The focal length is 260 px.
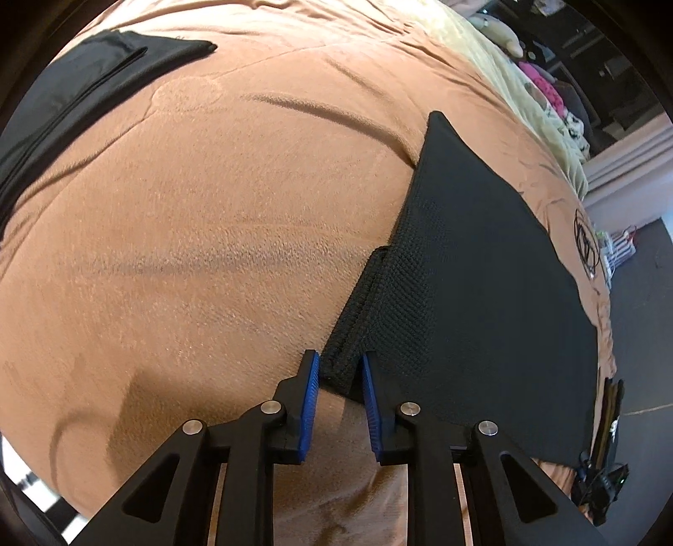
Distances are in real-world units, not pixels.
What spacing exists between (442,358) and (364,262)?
7.2cm

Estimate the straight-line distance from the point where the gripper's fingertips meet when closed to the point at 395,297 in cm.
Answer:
4.3

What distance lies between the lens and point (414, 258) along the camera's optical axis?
0.148 m

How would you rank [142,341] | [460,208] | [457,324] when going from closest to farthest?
[142,341], [457,324], [460,208]

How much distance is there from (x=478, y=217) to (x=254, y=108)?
0.203 metres

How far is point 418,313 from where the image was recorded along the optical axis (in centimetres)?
13.7

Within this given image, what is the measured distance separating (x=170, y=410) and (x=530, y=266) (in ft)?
1.103

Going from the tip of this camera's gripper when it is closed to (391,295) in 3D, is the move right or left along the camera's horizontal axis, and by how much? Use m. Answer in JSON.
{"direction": "right", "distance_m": 0.028}

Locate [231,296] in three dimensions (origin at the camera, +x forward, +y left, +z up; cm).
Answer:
(10.1, 4.4, -0.3)

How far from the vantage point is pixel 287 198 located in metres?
0.124

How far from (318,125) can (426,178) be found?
0.306ft

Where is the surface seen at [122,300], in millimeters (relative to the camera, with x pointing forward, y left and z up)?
(79, 88, -4)

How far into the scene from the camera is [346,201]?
0.461 ft

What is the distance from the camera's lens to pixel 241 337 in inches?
3.86

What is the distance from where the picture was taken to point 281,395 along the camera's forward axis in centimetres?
8.2

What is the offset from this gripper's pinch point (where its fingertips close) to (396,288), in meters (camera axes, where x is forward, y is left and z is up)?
(0.003, -0.031, 0.036)

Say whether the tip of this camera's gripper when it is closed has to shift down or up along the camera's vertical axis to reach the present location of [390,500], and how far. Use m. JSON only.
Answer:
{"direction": "down", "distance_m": 0.079}

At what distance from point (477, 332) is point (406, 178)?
0.120 metres

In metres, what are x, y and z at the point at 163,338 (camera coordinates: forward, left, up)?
(0.084, 0.069, -0.019)

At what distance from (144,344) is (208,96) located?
0.516ft

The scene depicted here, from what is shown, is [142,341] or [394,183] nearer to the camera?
[142,341]

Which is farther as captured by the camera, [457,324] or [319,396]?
[457,324]

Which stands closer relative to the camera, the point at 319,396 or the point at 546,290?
the point at 319,396

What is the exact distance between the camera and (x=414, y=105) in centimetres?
23.0

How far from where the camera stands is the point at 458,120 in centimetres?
28.0

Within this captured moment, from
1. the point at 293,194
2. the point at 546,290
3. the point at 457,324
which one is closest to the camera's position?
the point at 293,194

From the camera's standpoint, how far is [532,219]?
11.44 inches
